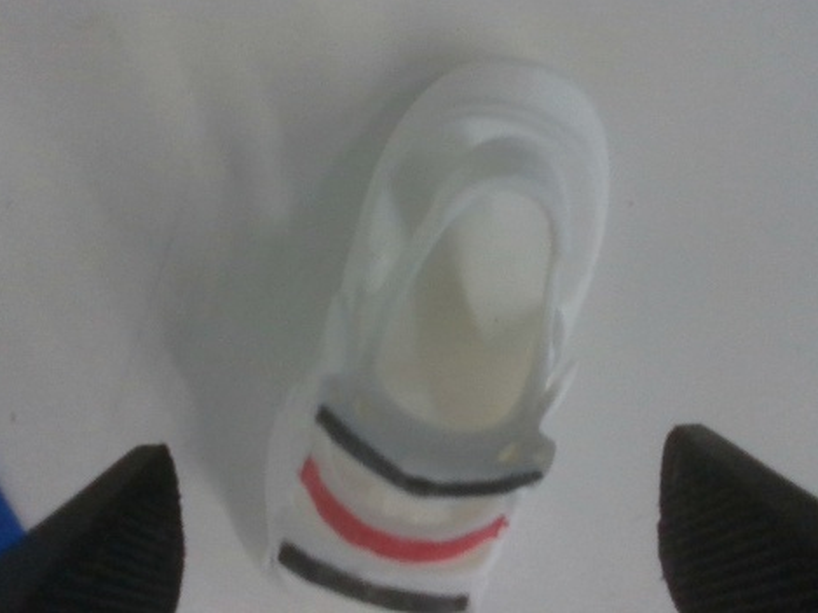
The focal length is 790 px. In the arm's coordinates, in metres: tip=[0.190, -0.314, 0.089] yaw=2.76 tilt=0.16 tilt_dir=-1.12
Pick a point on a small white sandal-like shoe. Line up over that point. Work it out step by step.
Small white sandal-like shoe: pixel (442, 316)
Going straight down, the gripper lands at: (450, 361)
Gap right in the picture ≈ -0.002 m
Gap up in the picture ≈ 0.011 m
Picture right, in the arm's axes = (cos(yaw), sin(yaw)) = (cos(2.76), sin(2.76)) = (-0.928, 0.372)
Picture up, in the arm's axes = (-sin(yaw), cos(yaw)) = (-0.372, -0.928)
Move = gap right × picture right + gap up × picture up = -0.002 × (-0.928, 0.372) + 0.011 × (-0.372, -0.928) = (-0.002, -0.011) m
New position = tip + move = (0.190, -0.314) + (-0.002, -0.011) = (0.188, -0.325) m
Length of the move = √((-0.002)² + (-0.011)²) = 0.011 m
Lined up to begin with (within 0.02 m)? 0.011 < 0.02, so yes
